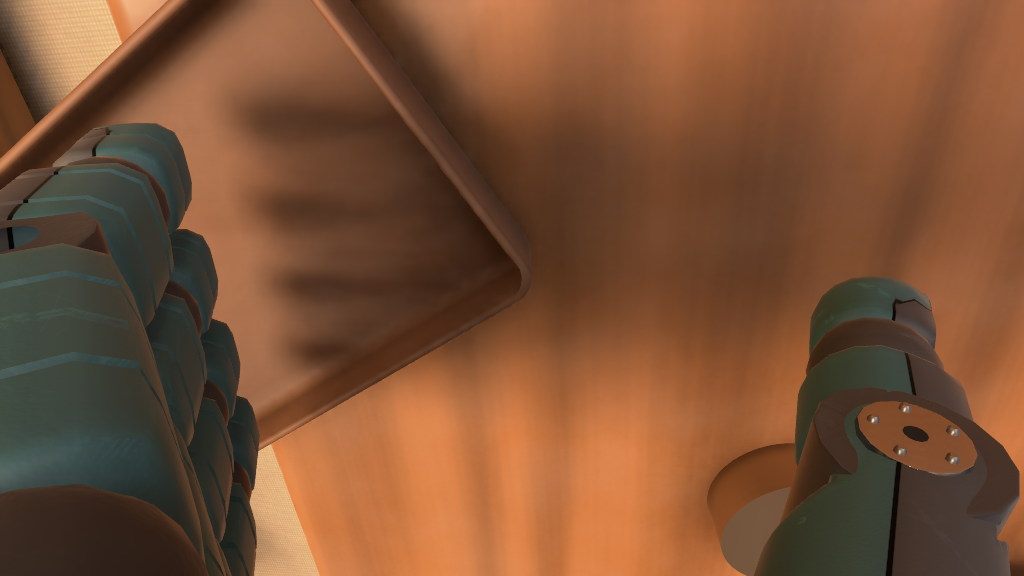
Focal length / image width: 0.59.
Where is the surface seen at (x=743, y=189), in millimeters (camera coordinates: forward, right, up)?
(199, 75, 32)

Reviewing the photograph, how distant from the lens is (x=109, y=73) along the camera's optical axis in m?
0.160

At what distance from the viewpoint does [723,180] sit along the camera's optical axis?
0.650 feet

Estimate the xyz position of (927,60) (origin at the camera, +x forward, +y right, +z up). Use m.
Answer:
(0.179, 0.120, 0.066)

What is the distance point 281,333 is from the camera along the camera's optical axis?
22.7cm

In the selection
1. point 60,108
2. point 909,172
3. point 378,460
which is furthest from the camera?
point 378,460

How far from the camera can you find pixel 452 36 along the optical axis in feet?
0.582

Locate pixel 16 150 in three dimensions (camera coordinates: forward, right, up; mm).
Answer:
(170, -137, 38)

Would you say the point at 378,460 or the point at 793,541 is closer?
the point at 793,541

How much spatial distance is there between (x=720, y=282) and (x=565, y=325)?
0.057m

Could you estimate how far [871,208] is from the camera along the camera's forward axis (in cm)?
20.2

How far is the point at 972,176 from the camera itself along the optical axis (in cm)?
19.6

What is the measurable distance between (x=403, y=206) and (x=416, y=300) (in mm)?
36

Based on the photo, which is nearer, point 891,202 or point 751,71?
point 751,71

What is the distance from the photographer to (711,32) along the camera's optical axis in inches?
6.92

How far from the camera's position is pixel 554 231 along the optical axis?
208 mm

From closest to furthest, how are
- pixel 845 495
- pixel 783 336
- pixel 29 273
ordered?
pixel 29 273 < pixel 845 495 < pixel 783 336

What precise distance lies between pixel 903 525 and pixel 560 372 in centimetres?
15.3

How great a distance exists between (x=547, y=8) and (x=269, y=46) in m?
0.080

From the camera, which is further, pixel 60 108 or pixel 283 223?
pixel 283 223

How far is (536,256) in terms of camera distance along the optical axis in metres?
0.213

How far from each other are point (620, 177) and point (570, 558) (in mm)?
192
